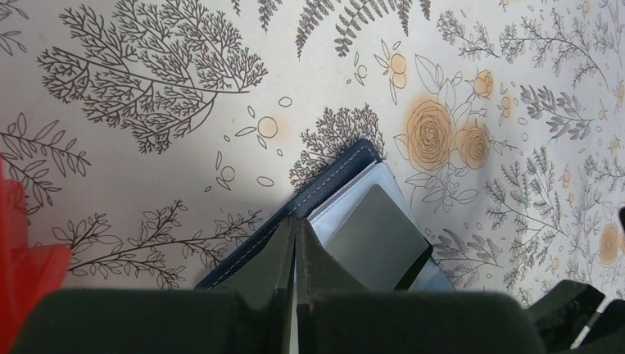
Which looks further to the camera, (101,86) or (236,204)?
(236,204)

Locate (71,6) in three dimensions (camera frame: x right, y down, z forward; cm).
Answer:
(-7.7, -5.4, 10.9)

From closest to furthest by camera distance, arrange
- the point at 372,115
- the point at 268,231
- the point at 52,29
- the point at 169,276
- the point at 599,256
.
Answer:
the point at 52,29 < the point at 169,276 < the point at 268,231 < the point at 372,115 < the point at 599,256

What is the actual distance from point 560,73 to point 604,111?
8.1 cm

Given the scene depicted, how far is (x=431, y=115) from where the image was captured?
0.198 meters

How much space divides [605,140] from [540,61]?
0.125 meters

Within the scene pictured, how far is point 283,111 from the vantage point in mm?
150

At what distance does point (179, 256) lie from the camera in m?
0.131

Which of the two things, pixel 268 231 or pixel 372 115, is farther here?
pixel 372 115

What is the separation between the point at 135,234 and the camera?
123mm

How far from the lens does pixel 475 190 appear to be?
0.729 feet

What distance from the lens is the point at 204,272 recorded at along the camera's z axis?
0.448 feet

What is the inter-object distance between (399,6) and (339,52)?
0.047 meters

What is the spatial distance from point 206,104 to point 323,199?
0.065 meters

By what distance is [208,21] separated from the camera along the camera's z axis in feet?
0.433

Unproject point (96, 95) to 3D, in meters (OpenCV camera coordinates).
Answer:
(-0.072, -0.027, 0.114)

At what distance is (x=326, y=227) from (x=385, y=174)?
4.3 cm

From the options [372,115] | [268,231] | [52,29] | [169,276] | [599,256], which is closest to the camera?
[52,29]

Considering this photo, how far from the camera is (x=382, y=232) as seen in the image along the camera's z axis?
173mm

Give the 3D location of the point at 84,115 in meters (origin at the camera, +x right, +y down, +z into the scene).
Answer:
(-0.075, -0.020, 0.113)

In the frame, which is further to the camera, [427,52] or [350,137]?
[427,52]

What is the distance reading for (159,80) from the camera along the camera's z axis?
124mm

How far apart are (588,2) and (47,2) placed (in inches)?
14.09
